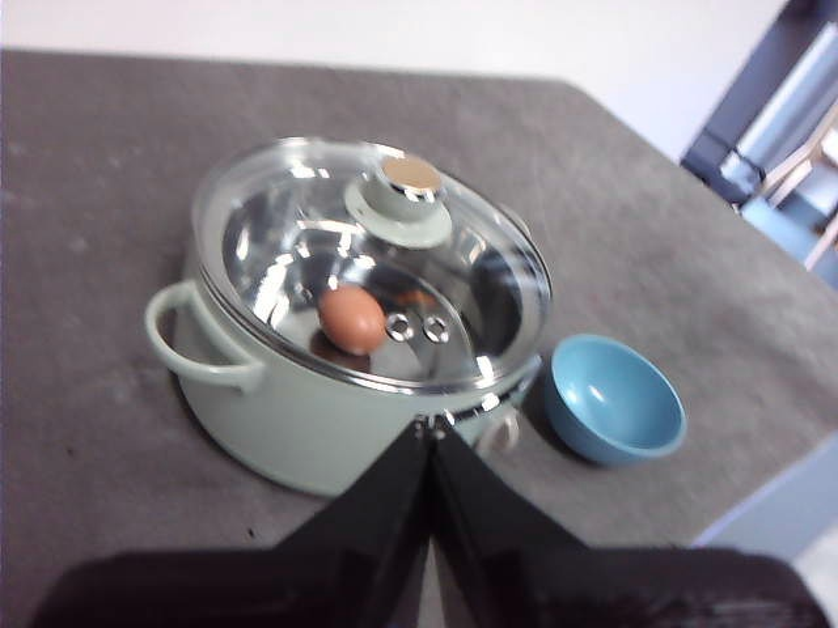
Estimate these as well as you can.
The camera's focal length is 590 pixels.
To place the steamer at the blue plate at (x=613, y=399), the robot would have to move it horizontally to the right in the image.
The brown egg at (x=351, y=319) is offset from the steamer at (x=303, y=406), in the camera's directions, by 14 millimeters right, 46 millimeters up and 90 millimeters forward.
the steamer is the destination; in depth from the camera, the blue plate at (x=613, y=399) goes closer
